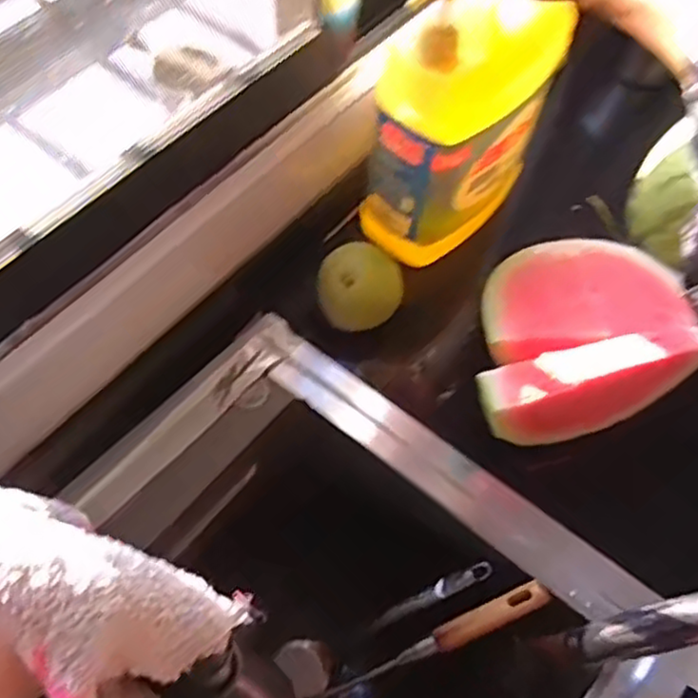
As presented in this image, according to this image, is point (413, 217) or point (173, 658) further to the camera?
point (413, 217)

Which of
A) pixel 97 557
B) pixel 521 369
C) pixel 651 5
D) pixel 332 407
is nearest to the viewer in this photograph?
pixel 97 557

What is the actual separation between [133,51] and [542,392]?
499 millimetres

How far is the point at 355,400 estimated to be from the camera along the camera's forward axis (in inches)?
26.24

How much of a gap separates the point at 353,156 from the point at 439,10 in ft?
0.499

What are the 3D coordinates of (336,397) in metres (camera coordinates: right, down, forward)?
(-0.012, 0.048, 0.668)

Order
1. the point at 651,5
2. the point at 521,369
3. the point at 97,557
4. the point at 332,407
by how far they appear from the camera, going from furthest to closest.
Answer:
1. the point at 332,407
2. the point at 521,369
3. the point at 651,5
4. the point at 97,557

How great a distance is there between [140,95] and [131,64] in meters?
0.044

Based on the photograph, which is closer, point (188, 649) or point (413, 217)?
point (188, 649)

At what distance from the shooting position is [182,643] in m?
0.265

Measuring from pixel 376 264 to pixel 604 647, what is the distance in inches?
14.99

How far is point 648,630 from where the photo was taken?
1.632 feet

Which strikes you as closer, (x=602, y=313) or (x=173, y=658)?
(x=173, y=658)

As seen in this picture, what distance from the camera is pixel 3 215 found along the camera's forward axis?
1.942 feet

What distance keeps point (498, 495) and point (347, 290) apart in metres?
0.235

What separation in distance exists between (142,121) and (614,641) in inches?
23.26

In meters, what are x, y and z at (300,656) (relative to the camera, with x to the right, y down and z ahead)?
(-0.051, 0.324, 0.706)

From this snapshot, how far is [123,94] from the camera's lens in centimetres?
66.4

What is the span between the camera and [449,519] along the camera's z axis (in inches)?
24.67

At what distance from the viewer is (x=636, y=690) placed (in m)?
0.597

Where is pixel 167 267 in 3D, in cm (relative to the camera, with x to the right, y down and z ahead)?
(-17.5, -7.7, 67.6)

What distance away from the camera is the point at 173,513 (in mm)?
621

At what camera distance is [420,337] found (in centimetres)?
88.3
